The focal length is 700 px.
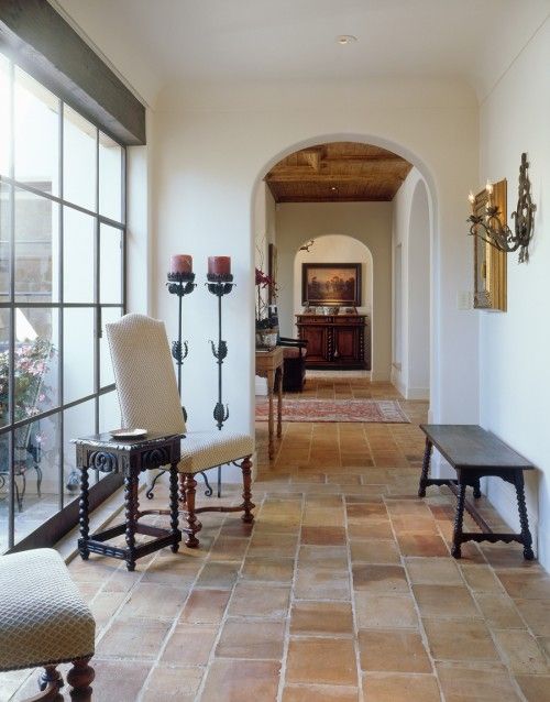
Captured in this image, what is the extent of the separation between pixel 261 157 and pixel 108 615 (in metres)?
3.15

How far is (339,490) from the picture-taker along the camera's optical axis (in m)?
4.71

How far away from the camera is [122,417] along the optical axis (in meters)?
3.62

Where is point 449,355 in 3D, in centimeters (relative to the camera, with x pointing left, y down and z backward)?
(-117, 3, -470)

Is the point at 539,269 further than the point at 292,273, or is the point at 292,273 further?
the point at 292,273

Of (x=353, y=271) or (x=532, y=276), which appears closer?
(x=532, y=276)

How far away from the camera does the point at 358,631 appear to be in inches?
103

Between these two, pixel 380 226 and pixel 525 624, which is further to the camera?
pixel 380 226

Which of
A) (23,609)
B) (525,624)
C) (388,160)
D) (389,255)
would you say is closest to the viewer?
(23,609)

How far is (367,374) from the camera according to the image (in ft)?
40.5

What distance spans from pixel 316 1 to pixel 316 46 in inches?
23.6

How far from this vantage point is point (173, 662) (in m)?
2.36

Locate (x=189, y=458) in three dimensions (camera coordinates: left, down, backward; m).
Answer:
(0.43, 0.54, -3.52)

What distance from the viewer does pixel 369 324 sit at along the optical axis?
13.5 m

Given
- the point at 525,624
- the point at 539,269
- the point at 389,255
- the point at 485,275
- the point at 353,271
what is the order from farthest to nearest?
the point at 353,271
the point at 389,255
the point at 485,275
the point at 539,269
the point at 525,624

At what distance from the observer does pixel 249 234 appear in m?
4.81

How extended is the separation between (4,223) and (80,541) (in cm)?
152

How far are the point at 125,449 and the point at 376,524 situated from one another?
1590mm

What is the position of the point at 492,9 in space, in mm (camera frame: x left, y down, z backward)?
(-1107, -1740, -3559)

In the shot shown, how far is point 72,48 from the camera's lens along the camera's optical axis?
10.9ft

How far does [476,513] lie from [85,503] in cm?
204

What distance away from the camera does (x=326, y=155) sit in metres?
7.80

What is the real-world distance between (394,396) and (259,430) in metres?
3.03
